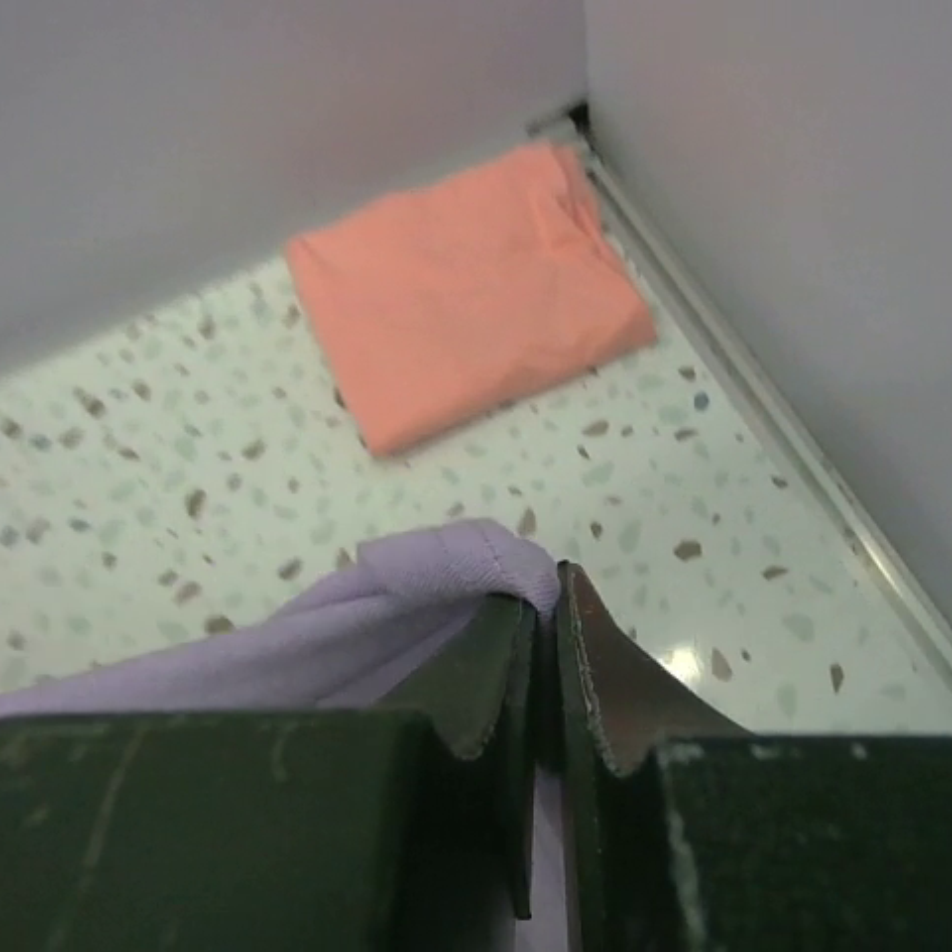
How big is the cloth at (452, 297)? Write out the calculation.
Actual span: about 23.8 cm
Edge pixels: (326, 351), (604, 234)
Span in the image = sqrt((604 - 326)^2 + (351 - 234)^2) = 302 px
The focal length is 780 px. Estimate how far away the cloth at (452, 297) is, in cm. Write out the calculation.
Distance from the camera = focal length * actual span / span in the image = 780 * 23.8 / 302 = 61.5 cm
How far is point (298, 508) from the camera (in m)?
0.578
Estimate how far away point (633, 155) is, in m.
0.688
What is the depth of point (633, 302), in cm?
58.4
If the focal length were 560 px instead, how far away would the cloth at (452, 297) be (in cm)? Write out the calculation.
Distance from the camera = focal length * actual span / span in the image = 560 * 23.8 / 302 = 44.1 cm
